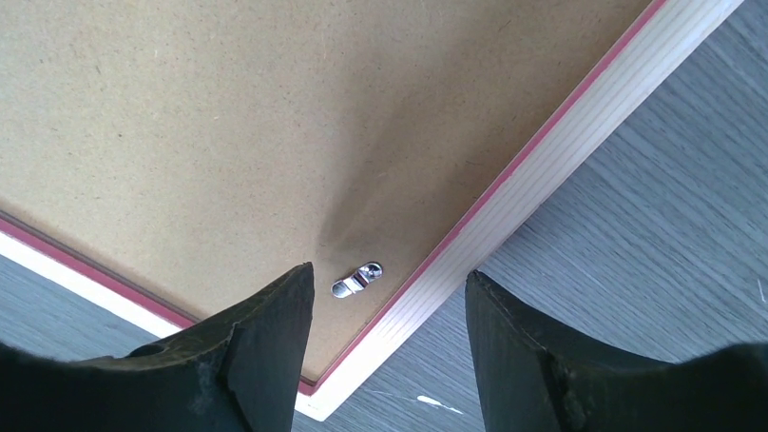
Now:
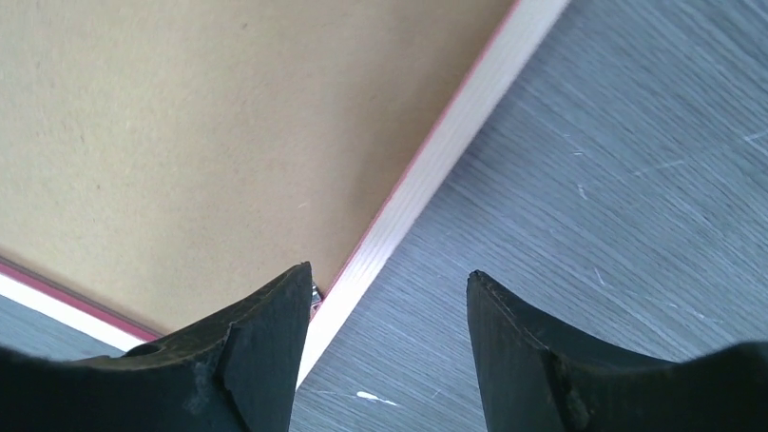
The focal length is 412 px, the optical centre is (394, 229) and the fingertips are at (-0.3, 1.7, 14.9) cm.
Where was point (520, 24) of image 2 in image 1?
out of view
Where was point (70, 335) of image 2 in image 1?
[92, 306]
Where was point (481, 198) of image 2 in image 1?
[622, 179]
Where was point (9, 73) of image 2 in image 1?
out of view
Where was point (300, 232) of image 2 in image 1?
[376, 211]
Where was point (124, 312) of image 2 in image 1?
[152, 289]
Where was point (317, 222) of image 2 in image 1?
[400, 198]
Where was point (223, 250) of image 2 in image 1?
[274, 225]
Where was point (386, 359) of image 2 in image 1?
[458, 363]
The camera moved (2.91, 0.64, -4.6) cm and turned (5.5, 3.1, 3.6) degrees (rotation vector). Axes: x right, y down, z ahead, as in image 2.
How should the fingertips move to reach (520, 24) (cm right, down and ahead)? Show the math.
In image 1: out of view, so can't triangulate
Estimated depth ~ 14.8 cm
Right of the camera = (x - centre x) * depth / focal length = (520 - 394) * 14.8 / 412 = 4.5 cm
Down from the camera = (y - centre y) * depth / focal length = (24 - 229) * 14.8 / 412 = -7.4 cm
Offset = (right, down, depth) - fingertips = (4.5, -7.4, 14.8) - (-0.3, 1.7, 14.9) = (4.8, -9.1, -0.1) cm
Would the fingertips close on that exact spot? no
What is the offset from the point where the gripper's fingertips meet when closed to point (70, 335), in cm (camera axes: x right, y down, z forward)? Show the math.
In image 1: (92, 306)
Lens distortion: small
With the camera's turn undone = (92, 306) rotated by (-5.5, -3.1, -3.6) degrees = (55, 373)
Parallax in y = 373 - 335 = 38 px
Pixels from centre = 373 - 229 = 144 px
Depth = (focal length * move down - pixels from centre * move ahead) / parallax = (412 * 0.64 - 144 * (-4.6)) / 38 = (263.68 - (-662.4)) / 38 = 926.08 / 38 = 24.4 cm
Right of the camera ~ -19.4 cm
Down from the camera ~ 6.3 cm
Offset = (right, down, depth) - fingertips = (-19.4, 6.3, 24.4) - (-0.3, 1.7, 14.9) = (-19.1, 4.6, 9.5) cm
Would the fingertips close on that exact spot? no
